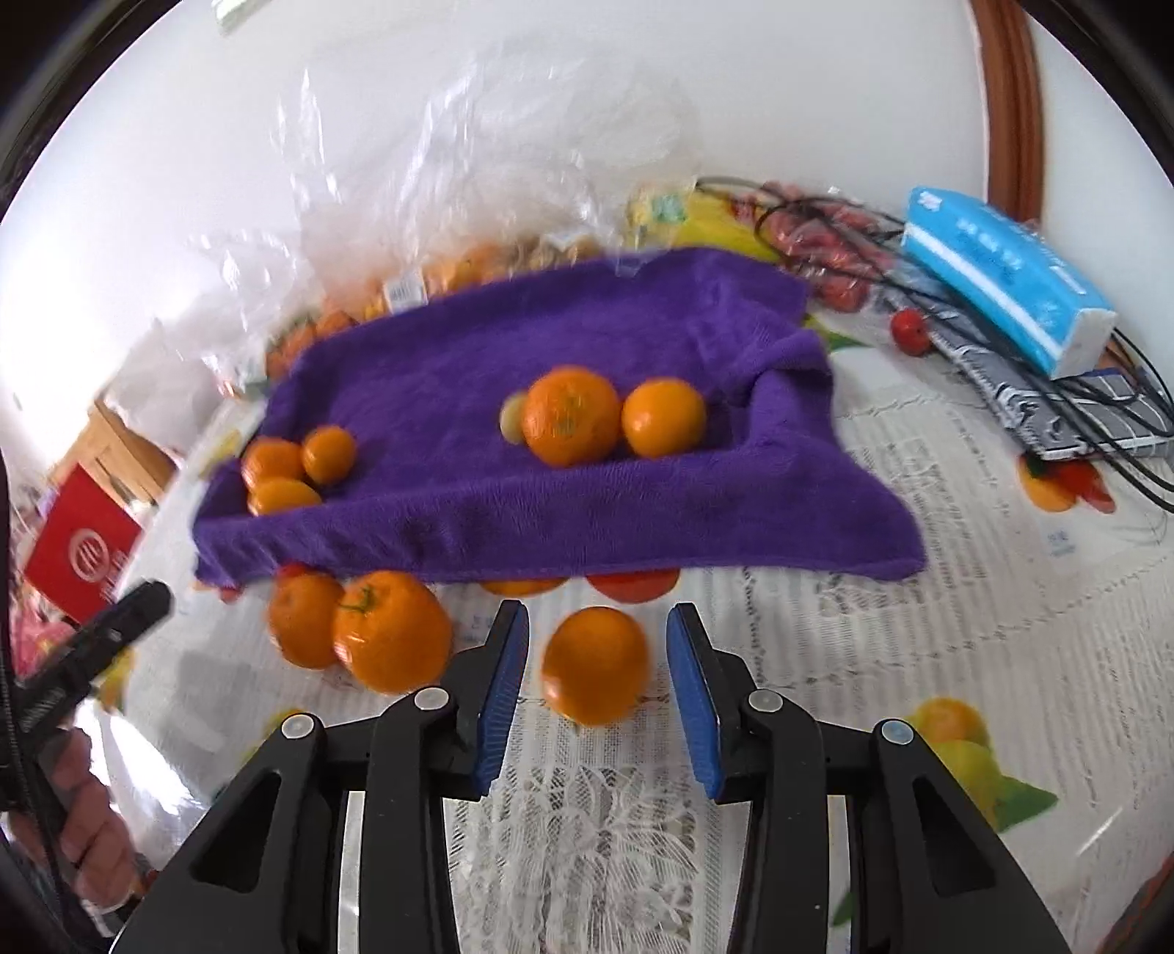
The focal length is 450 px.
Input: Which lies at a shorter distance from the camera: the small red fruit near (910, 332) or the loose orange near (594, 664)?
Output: The loose orange
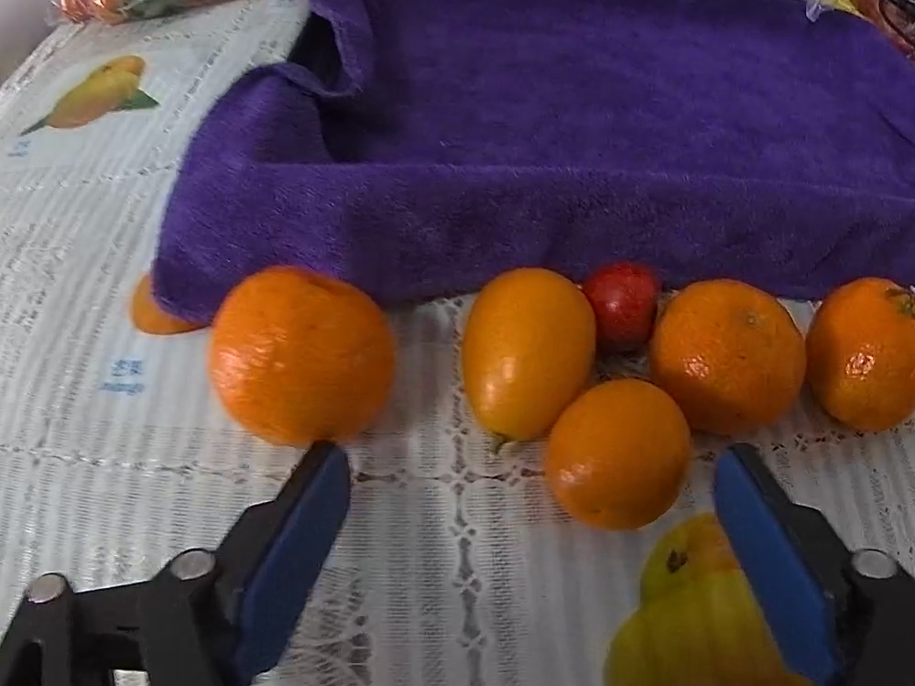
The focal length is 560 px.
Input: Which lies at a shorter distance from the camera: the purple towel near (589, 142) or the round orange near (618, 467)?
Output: The round orange
